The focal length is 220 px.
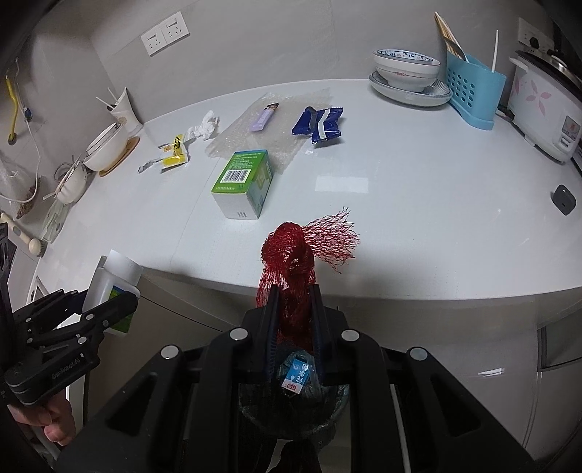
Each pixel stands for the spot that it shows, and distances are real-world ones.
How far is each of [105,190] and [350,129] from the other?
622 mm

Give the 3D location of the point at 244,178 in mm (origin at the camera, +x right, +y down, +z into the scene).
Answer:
(-57, -65, 238)

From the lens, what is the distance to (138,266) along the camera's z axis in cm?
15.8

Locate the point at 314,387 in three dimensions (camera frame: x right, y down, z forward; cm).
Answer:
(5.9, 47.4, 59.3)

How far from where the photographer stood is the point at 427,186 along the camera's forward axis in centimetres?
24.8

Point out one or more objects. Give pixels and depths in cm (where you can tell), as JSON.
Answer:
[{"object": "dark bin bag", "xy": [327, 408], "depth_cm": 42.7}, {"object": "bunched red mesh net", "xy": [291, 251]}, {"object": "small blue-and-white carton", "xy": [297, 378], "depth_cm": 61.1}]

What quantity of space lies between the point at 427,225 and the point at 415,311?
96 mm

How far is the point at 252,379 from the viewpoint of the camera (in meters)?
0.060

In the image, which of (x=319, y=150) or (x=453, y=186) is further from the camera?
(x=319, y=150)

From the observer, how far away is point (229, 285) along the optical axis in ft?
0.764

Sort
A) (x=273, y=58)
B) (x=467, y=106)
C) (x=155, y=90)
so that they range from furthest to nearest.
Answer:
(x=155, y=90), (x=273, y=58), (x=467, y=106)

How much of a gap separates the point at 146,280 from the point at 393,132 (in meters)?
0.601

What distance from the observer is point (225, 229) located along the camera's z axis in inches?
10.58

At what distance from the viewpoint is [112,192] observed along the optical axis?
1.358 ft

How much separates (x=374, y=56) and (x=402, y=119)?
0.166m

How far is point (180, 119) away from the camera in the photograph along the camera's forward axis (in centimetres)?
54.1

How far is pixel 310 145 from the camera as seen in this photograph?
0.328 meters

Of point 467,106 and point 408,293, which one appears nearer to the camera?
point 408,293
